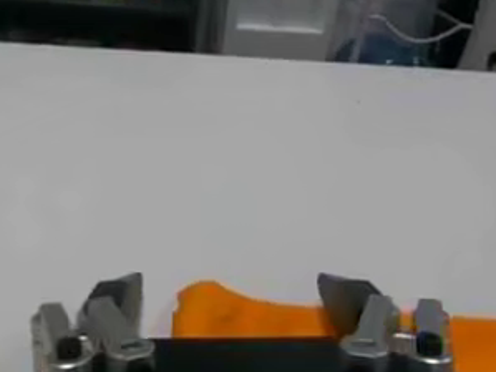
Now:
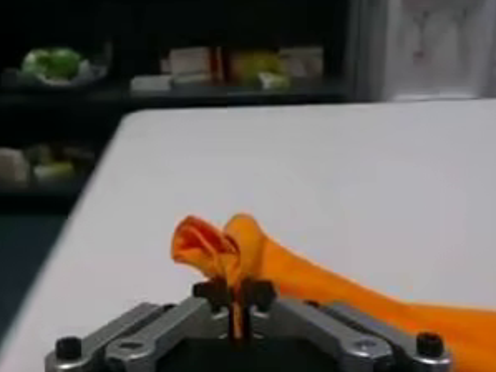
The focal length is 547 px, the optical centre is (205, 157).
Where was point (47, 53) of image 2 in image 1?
out of view
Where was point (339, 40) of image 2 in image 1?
out of view
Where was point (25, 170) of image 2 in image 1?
out of view
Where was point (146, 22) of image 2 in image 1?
out of view
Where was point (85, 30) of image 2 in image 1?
out of view
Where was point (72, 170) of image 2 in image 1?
out of view
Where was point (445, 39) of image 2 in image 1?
out of view
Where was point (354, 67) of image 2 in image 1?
out of view
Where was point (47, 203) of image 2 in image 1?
out of view
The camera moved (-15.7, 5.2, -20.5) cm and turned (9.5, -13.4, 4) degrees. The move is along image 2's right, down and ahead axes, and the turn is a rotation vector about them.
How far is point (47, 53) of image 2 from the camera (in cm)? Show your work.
Same point in image 1: out of view, so can't triangulate
Depth ≈ 179.4 cm
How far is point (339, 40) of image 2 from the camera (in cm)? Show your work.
Same point in image 1: out of view, so can't triangulate
Depth ≈ 188.9 cm
